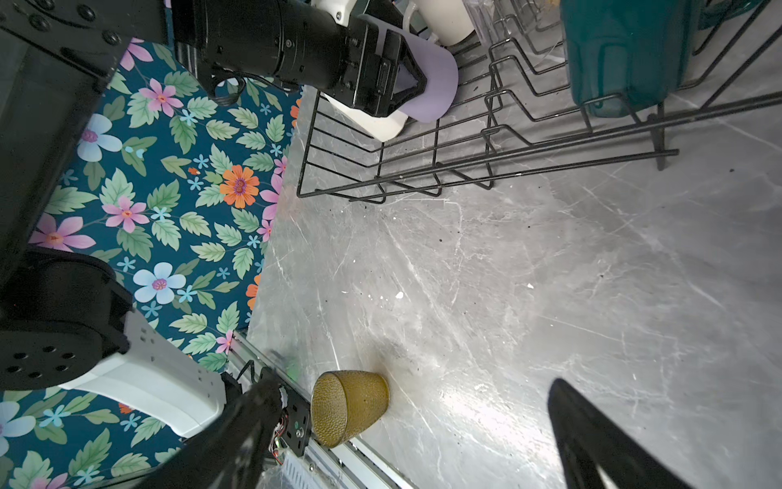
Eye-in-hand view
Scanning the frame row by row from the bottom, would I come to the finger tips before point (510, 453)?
No.
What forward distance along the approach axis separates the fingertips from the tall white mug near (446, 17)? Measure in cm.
35.1 cm from the fingertips.
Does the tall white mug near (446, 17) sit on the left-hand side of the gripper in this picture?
No.
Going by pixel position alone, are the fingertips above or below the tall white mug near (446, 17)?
In the frame, the fingertips are below the tall white mug near (446, 17).
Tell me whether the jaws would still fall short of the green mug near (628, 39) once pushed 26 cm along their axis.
No.
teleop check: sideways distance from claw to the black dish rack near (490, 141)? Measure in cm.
9.7 cm to the right to line up with the black dish rack near (490, 141).
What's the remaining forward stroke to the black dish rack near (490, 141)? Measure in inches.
I'd say 10.4 in.
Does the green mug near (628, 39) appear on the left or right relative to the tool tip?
Confirmed: right.
